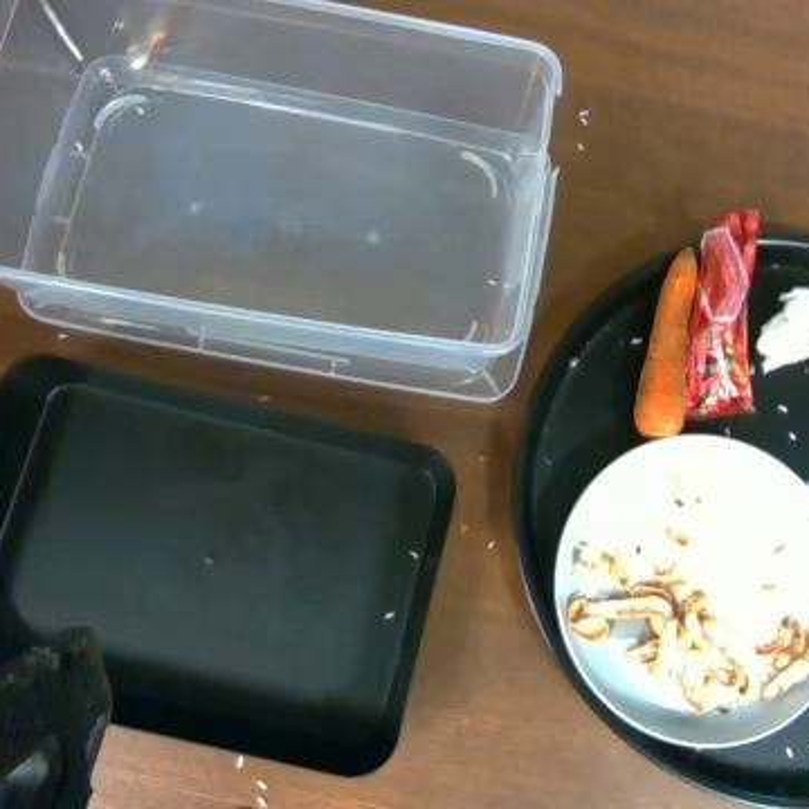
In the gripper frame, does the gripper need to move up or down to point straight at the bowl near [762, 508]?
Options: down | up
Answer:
down
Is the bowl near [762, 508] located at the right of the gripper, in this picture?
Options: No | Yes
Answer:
Yes
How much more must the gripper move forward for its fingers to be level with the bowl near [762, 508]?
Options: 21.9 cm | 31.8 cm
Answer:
31.8 cm
